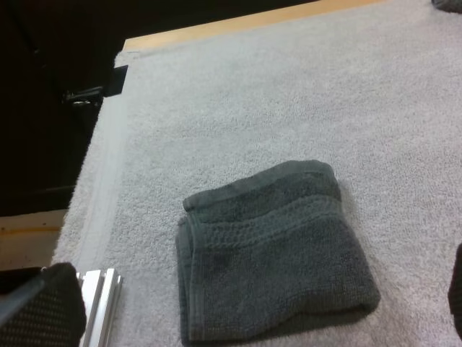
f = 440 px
What depth does the camera see the folded towel seen at (273, 254) at, in cm? Number only.
33.6
How much is the width of the folded towel seen at (273, 254), in cm? Number only.
14.2
